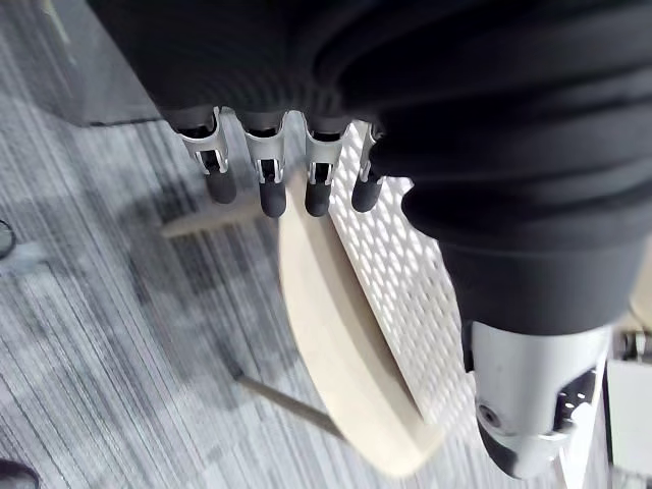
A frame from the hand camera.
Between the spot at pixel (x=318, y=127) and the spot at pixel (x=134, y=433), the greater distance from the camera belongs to the spot at pixel (x=134, y=433).
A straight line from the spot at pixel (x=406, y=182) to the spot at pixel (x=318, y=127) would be 9.9 cm long.
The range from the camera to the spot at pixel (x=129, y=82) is 49.1 cm.
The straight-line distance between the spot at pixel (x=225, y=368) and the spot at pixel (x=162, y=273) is 24.8 cm.
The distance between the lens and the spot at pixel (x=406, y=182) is 19.6 cm.
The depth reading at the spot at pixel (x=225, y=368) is 68.1 cm.
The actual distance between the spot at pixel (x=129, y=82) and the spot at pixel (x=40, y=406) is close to 53.7 cm.
